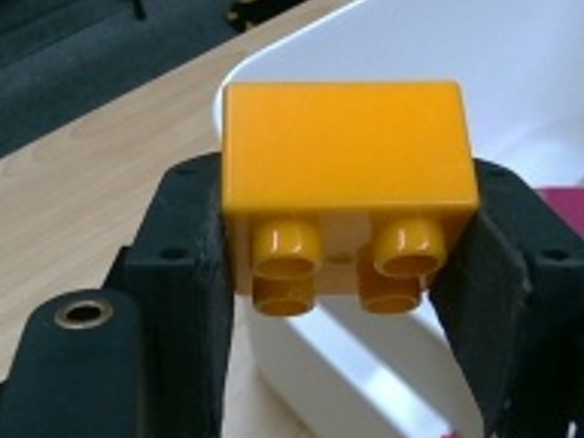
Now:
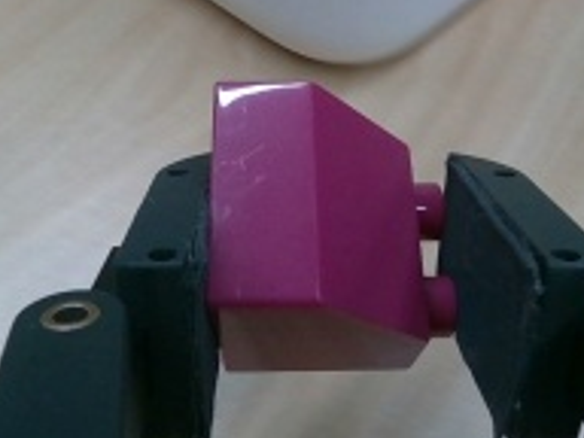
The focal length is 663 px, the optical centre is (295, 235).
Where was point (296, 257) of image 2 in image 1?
moved
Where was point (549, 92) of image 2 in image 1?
out of view
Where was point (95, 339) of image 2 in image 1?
on the gripper
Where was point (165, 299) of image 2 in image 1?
on the gripper
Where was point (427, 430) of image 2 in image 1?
out of view
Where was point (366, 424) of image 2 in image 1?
out of view
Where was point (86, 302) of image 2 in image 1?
on the gripper
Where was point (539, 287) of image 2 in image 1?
on the gripper
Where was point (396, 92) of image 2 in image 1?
out of view
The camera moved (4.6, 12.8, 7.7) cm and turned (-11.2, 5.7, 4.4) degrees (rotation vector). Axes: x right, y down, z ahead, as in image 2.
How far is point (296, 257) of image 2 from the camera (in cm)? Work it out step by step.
Match in image 1: it moved, so can't triangulate
Estimated depth: about 7.2 cm
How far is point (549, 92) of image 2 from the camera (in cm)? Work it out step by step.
Match in image 1: out of view, so can't triangulate
Estimated depth: about 19.5 cm
